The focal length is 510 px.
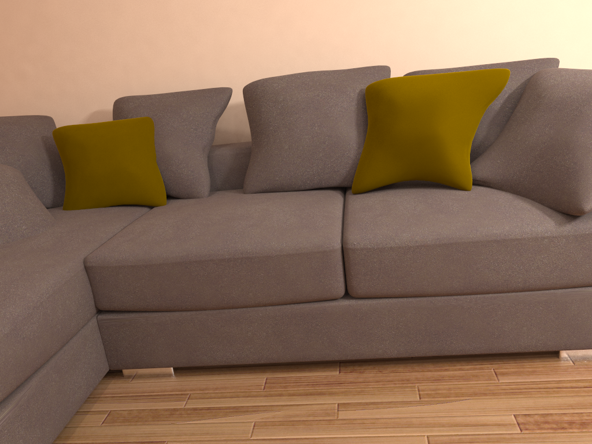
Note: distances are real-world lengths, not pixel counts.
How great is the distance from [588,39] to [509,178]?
1.42 metres

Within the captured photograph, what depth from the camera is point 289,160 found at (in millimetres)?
2488

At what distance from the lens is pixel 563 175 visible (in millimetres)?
1792

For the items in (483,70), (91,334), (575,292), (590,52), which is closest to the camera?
(575,292)

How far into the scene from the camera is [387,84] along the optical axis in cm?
235

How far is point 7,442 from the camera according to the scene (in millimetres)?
1505

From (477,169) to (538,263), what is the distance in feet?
1.72

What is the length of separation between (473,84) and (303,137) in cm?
79

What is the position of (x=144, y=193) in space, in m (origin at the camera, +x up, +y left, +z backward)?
(0.15, 0.77, -2.60)

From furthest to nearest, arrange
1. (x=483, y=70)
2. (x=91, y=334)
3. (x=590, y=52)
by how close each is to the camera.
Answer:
1. (x=590, y=52)
2. (x=483, y=70)
3. (x=91, y=334)

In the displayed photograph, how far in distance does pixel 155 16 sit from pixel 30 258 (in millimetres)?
1751

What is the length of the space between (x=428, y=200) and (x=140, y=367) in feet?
4.42

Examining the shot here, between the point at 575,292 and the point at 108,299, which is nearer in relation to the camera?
the point at 575,292

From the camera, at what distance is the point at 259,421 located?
178cm

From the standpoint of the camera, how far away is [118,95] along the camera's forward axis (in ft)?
10.6

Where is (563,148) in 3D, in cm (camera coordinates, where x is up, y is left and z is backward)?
(26, -95, -183)

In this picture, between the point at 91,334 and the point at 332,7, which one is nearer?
the point at 91,334

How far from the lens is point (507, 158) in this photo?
6.70ft

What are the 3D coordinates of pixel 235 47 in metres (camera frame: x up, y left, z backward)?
(1.04, 0.36, -3.06)

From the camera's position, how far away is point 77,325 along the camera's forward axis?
1.90 meters

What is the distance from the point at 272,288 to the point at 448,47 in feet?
6.17

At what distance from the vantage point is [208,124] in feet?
9.02
